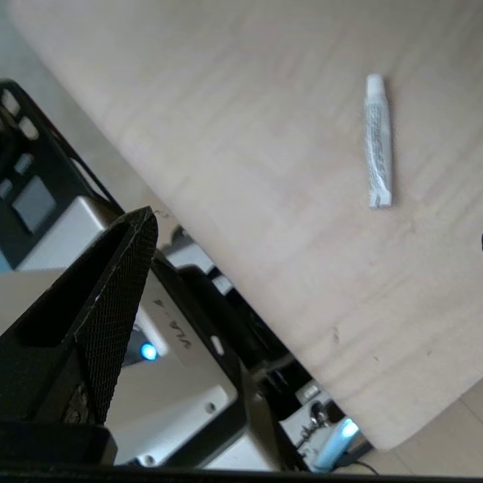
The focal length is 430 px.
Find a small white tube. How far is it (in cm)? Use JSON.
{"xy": [377, 111], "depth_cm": 24.3}
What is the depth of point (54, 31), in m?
0.37
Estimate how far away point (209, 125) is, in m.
0.29
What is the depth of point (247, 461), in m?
0.42
